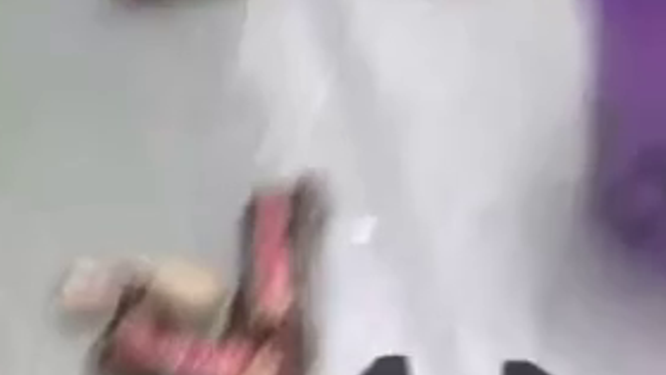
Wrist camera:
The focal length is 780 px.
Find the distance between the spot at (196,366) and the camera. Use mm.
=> 304 millimeters
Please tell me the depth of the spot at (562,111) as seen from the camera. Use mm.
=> 424 millimeters
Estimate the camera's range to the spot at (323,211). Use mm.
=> 389 millimeters
